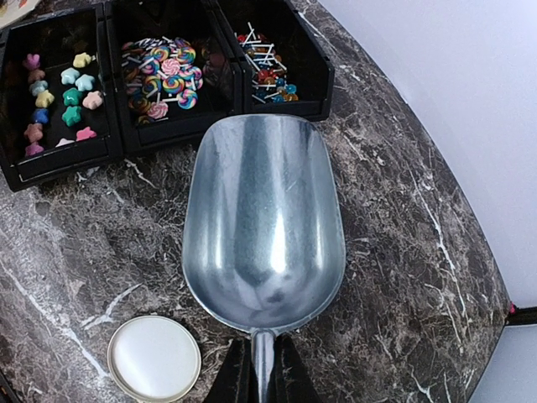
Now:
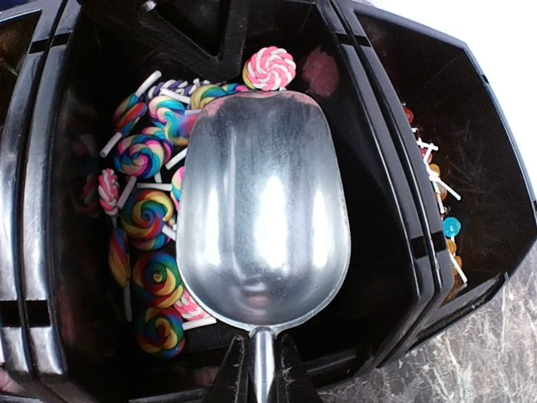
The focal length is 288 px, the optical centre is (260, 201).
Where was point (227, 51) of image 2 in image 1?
moved
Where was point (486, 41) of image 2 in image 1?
out of view
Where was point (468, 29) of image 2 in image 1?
out of view
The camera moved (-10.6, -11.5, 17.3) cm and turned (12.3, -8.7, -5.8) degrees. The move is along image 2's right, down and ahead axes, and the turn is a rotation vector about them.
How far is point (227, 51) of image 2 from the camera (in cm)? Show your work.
Same point in image 1: it moved, so can't triangulate
Estimated depth ≈ 11.9 cm
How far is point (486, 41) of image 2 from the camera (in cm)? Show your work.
Same point in image 1: out of view, so can't triangulate
Estimated depth ≈ 32.0 cm
